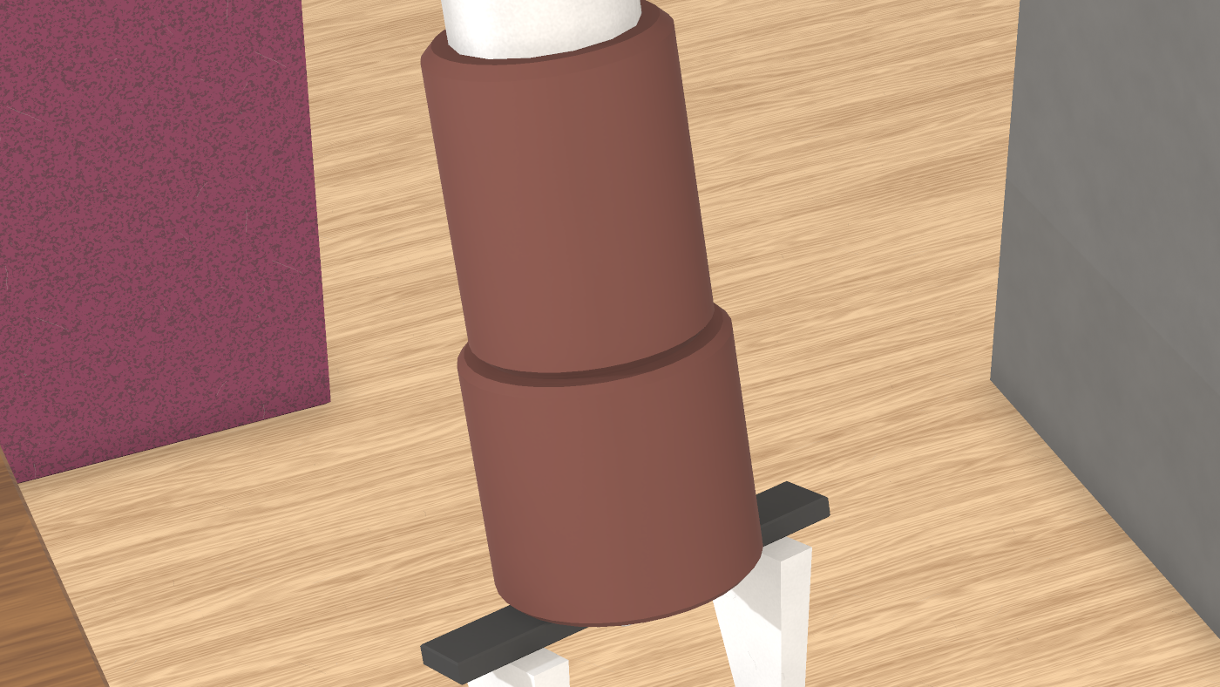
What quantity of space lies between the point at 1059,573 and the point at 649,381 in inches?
69.03

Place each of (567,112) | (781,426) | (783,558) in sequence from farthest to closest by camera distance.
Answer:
(781,426) > (783,558) > (567,112)

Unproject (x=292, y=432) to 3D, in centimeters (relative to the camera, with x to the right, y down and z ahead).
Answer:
(-25.9, 7.3, 260.8)

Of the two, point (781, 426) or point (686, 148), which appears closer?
point (686, 148)

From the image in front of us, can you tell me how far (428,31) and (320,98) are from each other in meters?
0.15

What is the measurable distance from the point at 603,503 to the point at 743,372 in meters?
1.92

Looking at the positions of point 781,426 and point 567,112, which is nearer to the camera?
point 567,112

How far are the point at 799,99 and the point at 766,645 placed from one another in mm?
2222

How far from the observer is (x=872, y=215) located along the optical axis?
2858mm

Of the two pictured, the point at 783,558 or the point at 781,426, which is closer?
the point at 783,558

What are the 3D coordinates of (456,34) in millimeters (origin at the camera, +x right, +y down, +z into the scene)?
(-35, -71, 735)

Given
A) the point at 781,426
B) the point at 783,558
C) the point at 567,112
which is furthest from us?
the point at 781,426

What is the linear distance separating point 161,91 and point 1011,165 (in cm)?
66.6

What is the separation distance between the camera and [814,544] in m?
2.49

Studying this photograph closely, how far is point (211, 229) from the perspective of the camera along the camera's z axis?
98.11 inches

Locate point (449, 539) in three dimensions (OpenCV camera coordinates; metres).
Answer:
(-0.126, 0.153, 2.497)

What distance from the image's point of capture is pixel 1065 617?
7.928ft

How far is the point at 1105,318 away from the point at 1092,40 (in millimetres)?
223

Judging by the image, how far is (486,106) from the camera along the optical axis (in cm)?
72.6

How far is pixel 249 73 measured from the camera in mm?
2428

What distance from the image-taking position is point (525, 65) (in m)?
0.72

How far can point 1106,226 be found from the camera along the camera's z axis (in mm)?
2398

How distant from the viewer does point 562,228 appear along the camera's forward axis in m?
0.73
